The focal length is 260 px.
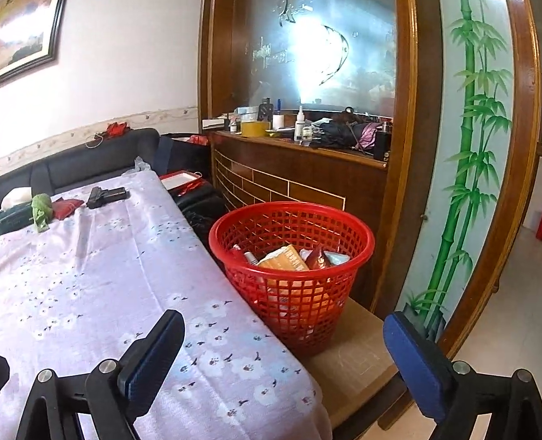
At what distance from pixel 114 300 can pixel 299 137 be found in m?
0.650

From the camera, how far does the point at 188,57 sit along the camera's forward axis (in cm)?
160.6

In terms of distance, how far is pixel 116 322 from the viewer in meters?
0.220

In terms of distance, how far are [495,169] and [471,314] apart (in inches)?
12.39

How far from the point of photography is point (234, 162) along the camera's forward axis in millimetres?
1055

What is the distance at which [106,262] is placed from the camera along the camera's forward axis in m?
0.322

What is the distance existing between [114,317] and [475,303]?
1.914ft

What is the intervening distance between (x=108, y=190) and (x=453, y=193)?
0.865 meters

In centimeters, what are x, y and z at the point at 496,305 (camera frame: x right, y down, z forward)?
(135.3, 48.1, 102.1)

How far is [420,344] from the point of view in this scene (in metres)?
0.073

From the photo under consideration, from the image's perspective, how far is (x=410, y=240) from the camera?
0.588m

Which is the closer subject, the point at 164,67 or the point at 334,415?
the point at 334,415

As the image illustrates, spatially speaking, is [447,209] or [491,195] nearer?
[491,195]

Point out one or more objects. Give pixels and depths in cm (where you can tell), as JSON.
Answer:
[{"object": "cluttered wooden counter", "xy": [301, 152], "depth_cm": 69.4}, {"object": "red mesh basket", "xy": [292, 261]}]

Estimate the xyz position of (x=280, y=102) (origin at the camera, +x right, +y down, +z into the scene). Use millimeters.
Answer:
(33, -451, 906)

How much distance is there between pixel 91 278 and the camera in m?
0.285

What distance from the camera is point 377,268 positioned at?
0.582m

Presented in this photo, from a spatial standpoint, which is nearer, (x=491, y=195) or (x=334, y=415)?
(x=334, y=415)
